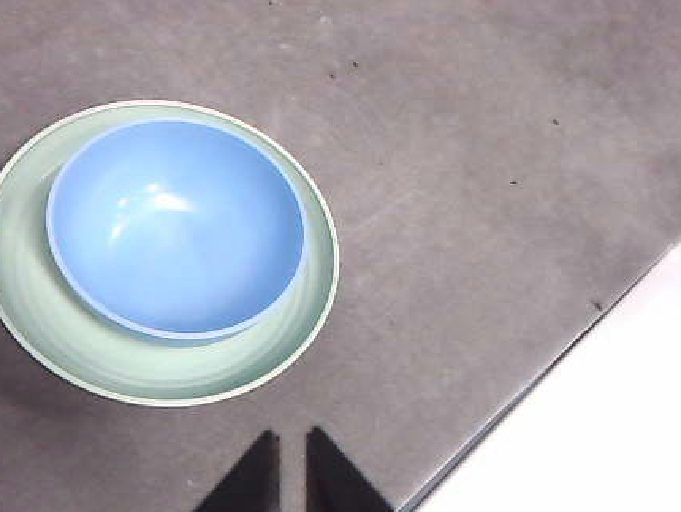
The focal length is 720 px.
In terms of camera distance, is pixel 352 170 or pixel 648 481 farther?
pixel 352 170

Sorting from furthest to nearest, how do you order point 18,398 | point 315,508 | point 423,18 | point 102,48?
point 423,18 > point 102,48 > point 18,398 > point 315,508

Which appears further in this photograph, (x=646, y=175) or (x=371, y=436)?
(x=646, y=175)

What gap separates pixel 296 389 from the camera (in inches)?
16.18

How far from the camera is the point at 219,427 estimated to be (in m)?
0.39

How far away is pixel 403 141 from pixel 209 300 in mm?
200

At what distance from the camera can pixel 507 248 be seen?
0.51 metres

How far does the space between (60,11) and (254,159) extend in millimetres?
193

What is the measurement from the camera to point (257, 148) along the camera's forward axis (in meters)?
0.43

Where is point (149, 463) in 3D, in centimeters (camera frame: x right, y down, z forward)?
(-9.9, 10.8, 36.5)

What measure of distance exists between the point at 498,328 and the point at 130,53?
12.25 inches

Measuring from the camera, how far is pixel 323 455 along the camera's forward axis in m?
0.11

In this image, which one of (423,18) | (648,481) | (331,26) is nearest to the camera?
(648,481)

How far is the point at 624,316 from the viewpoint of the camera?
503 millimetres

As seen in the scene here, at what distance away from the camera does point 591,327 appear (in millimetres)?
493

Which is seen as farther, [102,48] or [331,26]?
[331,26]

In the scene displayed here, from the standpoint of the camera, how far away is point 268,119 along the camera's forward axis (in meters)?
0.50

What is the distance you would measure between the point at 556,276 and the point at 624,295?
5.1 cm

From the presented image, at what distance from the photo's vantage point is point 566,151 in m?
0.57

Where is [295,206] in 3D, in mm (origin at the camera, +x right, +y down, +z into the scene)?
(-27, -29, 421)

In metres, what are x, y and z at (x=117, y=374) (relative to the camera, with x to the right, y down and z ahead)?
(-0.116, 0.062, 0.367)

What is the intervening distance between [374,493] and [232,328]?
0.953 feet

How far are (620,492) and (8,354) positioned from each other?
1.174 feet
